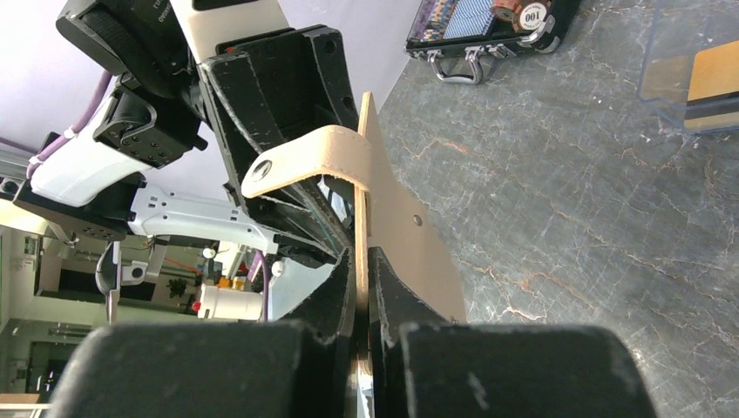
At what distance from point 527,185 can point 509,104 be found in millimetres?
108

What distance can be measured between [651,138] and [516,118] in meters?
0.144

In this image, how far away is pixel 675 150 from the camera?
264 mm

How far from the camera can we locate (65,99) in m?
0.654

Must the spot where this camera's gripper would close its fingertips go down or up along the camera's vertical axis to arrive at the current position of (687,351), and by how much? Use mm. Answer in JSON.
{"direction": "down", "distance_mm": 70}

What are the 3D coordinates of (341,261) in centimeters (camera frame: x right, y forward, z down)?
(-0.9, 12.2, 1.7)

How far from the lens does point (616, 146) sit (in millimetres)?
303

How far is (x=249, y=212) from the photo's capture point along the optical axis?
226 millimetres

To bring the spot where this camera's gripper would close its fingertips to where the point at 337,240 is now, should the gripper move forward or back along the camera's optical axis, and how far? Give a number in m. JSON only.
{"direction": "forward", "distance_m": 0.048}

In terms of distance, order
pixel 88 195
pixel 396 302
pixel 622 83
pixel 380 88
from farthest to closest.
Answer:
1. pixel 380 88
2. pixel 88 195
3. pixel 622 83
4. pixel 396 302

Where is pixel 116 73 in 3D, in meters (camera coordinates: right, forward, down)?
(-0.177, 0.262, -0.096)

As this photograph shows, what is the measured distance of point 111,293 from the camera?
0.717 m

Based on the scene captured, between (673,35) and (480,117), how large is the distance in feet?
0.657

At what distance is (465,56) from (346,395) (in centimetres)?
51.1

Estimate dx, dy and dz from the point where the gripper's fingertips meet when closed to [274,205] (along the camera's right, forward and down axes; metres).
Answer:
(-0.056, 0.081, -0.020)

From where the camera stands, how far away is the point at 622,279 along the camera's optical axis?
0.273 metres

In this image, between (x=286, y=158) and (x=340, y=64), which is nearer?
(x=286, y=158)

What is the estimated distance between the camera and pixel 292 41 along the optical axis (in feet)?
0.676

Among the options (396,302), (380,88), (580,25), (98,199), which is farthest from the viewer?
(380,88)

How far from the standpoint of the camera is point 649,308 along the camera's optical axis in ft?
0.831

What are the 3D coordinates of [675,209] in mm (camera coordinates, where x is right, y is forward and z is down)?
(211, 255, -1)

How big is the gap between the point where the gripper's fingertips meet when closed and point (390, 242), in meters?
0.014

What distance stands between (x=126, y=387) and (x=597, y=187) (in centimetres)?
34.9

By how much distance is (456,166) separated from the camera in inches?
18.75

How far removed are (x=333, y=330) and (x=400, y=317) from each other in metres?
0.015

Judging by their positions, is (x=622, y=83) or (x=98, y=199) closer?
(x=622, y=83)

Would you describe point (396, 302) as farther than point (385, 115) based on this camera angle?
No
